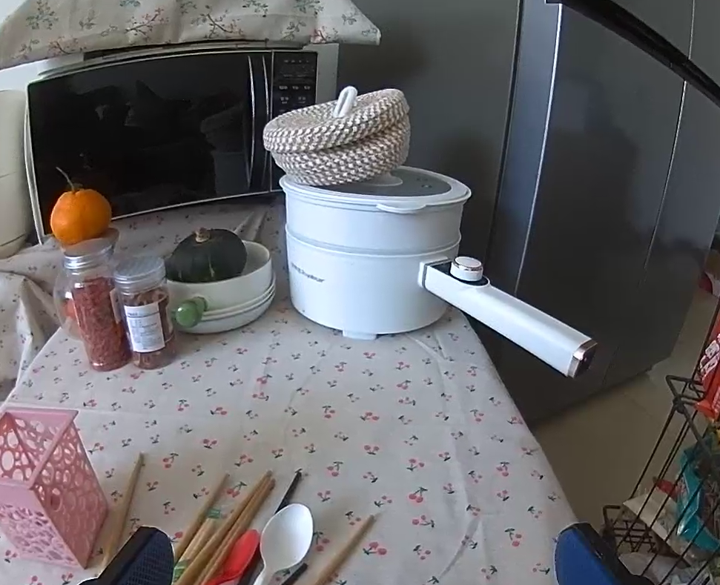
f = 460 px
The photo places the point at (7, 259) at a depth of 57.5 centimetres.
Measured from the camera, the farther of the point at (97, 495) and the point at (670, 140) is the point at (670, 140).
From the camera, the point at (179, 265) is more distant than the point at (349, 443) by 14.3 centimetres.
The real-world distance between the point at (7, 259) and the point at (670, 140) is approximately 116.7 centimetres.
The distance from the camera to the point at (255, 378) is 48.0 centimetres.
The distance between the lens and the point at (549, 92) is 52.4 centimetres.
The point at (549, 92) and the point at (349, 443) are 49.6 centimetres apart.
